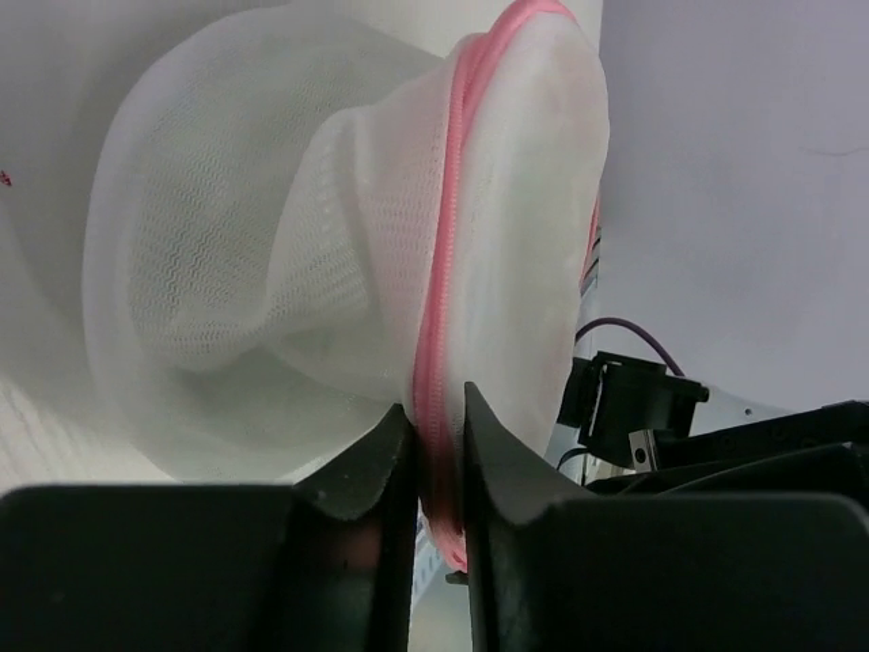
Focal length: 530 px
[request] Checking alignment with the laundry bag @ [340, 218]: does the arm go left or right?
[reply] left
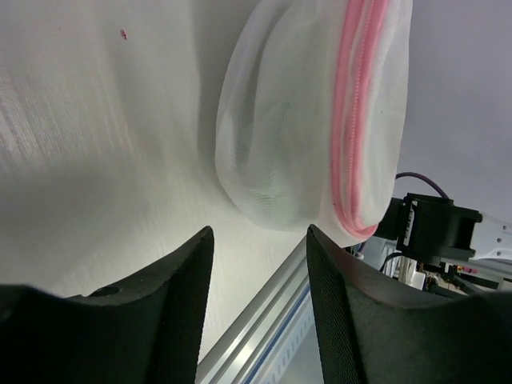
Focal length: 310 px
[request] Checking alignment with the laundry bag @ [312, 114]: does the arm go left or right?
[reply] right
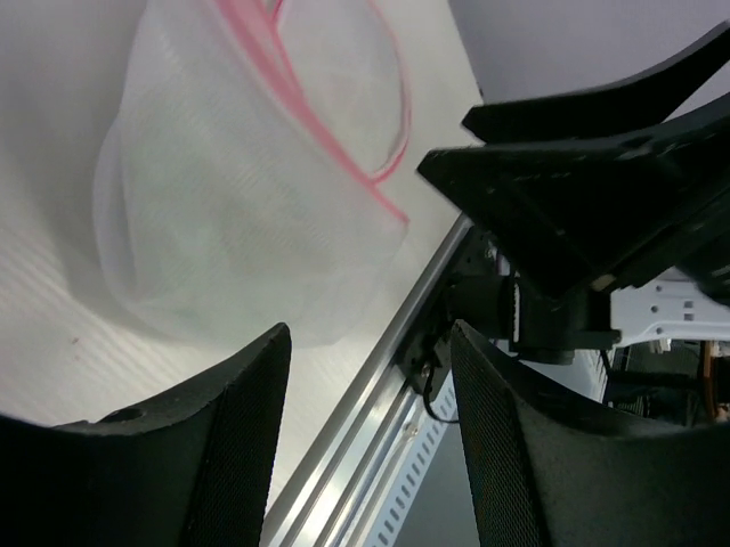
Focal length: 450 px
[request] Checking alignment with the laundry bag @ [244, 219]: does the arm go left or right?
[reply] left
